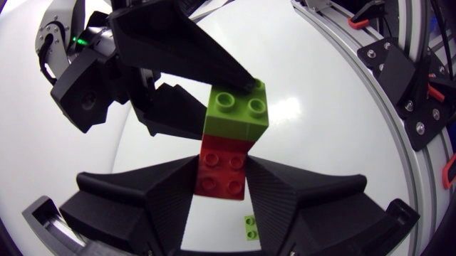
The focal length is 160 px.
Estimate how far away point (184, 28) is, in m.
0.08
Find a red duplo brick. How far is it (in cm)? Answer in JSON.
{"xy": [221, 173], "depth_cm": 9.3}
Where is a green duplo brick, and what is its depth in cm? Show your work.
Position in the image: (237, 113)
Edge pixels: (208, 105), (267, 112)
Span in the image = √((267 − 208)² + (112 − 105)²) = 59 px
Real span ≈ 2.8 cm
Distance from the camera = focal length × real span / span in the image = 160 × 2.8 / 59 = 7.6 cm
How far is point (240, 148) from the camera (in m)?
0.10
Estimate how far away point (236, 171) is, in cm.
9.5
